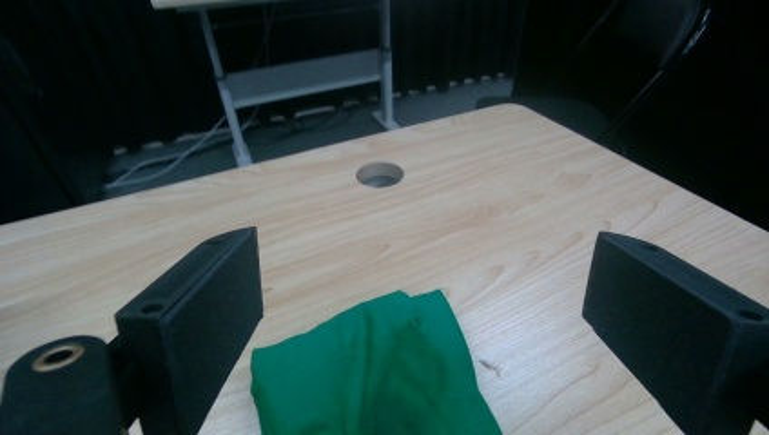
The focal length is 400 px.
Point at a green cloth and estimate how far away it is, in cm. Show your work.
Pixel: (381, 372)
Edge pixels: (253, 362), (472, 362)
Span in pixels = 472 − 253 = 219 px
True span ≈ 11.8 cm
Distance = focal length × true span ÷ span in pixels = 400 × 11.8 ÷ 219 = 21.6 cm
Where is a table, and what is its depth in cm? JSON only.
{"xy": [379, 173], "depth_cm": 41.6}
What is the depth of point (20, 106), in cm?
110.6
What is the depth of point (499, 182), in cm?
39.7
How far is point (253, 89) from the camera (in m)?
1.80
